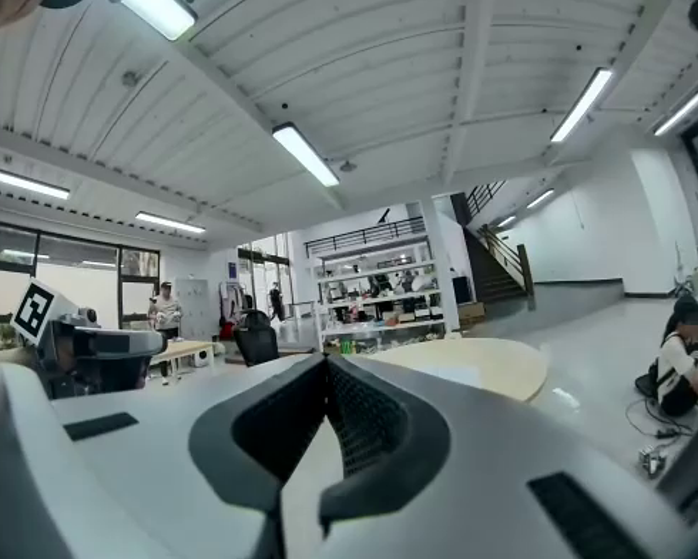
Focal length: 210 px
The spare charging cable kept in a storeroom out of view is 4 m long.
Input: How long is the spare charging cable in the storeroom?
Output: The spare charging cable is 4 m long.
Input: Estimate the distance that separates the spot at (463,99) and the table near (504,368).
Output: 2.22 m
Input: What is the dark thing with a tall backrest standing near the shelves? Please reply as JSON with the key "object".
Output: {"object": "chair"}
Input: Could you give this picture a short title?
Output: Gripper's view of a bright workshop
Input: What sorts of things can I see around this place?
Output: There are pale wooden tables, a dark chair, cluttered white shelves, a staircase, ceiling lights, windows and a few people.
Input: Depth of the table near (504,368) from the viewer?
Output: 0.82 m
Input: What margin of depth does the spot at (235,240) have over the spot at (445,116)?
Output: 2.76 m
